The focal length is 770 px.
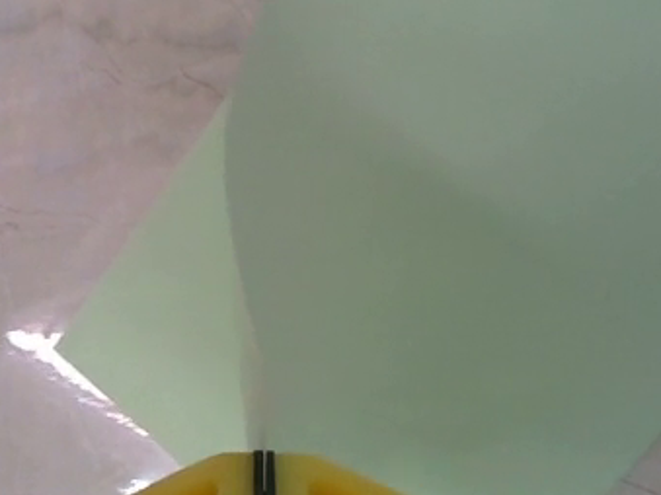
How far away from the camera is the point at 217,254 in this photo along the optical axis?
145mm

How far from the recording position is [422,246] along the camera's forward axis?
0.139m

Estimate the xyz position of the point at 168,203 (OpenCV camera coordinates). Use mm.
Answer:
(-31, -9, 146)

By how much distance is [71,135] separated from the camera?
149mm

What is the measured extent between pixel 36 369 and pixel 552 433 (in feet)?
0.327

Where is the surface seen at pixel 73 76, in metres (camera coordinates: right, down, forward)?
(-0.052, -0.034, 0.148)

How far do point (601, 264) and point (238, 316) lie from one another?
0.212 ft

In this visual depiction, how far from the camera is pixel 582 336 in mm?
135

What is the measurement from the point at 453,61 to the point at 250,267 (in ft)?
0.172

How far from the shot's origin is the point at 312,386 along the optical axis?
144 millimetres

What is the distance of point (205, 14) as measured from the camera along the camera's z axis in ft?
0.469

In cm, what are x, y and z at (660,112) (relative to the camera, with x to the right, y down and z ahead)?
(5.4, -2.3, 13.1)

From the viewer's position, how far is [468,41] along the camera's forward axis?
13.5 centimetres

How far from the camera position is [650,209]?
13.2 centimetres

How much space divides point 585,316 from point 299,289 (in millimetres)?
50

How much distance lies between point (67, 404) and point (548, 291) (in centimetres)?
9.5

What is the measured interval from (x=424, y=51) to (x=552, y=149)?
0.091 ft

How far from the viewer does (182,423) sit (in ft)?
0.487
